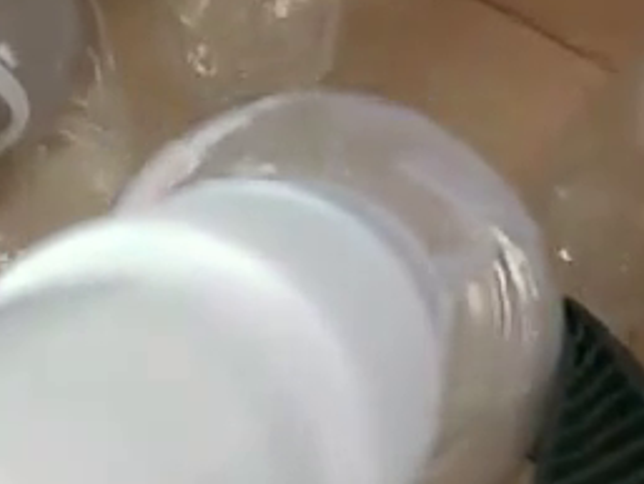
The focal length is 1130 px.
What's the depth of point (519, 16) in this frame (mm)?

244 mm from the camera.

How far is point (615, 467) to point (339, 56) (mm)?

About 150 mm apart.

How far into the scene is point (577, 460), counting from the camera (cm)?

About 10.6 cm from the camera.

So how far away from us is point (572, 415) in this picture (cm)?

Estimated at 11.3 cm.

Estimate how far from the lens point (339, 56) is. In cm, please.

Point (339, 56) sits about 23.9 cm away.

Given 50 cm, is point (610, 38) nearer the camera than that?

Yes

